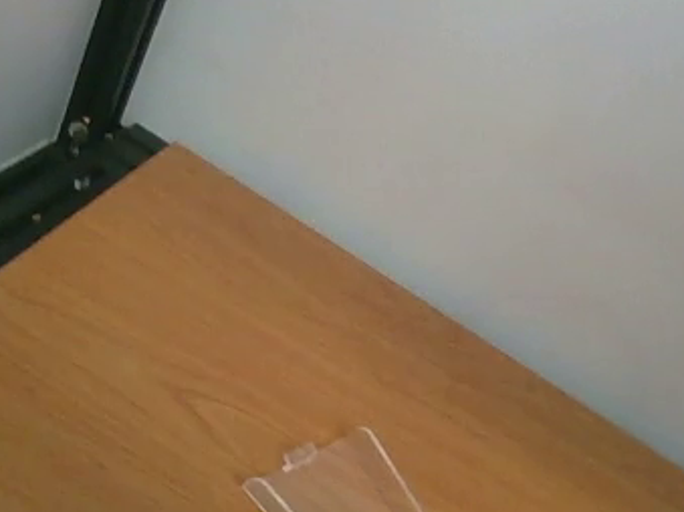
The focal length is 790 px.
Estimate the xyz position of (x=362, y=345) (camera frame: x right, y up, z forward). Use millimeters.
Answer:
(12, -55, 476)

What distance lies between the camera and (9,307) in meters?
0.364

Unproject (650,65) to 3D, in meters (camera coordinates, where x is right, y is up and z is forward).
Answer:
(0.174, 0.107, 0.457)

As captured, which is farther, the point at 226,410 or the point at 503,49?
the point at 503,49

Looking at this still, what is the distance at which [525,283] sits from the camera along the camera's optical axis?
535 mm

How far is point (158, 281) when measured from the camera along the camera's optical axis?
430 mm

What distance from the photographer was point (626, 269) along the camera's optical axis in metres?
0.511

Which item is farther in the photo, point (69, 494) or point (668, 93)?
point (668, 93)

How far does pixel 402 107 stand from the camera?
0.509 m

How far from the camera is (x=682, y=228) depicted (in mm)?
489

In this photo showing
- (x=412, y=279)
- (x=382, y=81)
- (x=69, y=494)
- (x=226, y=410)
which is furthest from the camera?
(x=412, y=279)

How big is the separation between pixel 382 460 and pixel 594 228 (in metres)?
0.210

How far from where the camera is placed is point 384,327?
0.502 metres

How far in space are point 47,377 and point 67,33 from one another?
0.246 m

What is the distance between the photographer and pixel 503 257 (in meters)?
0.531

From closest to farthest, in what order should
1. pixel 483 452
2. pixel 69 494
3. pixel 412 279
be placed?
1. pixel 69 494
2. pixel 483 452
3. pixel 412 279

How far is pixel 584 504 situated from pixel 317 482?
18.7 centimetres

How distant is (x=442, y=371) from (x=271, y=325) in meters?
0.119

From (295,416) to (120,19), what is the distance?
28.8cm

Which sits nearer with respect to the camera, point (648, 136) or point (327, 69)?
point (648, 136)

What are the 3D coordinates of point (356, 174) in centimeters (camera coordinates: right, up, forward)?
(0.9, 5.4, 53.7)

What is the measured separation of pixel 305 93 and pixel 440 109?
8.9cm

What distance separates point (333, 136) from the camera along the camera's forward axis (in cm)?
53.0
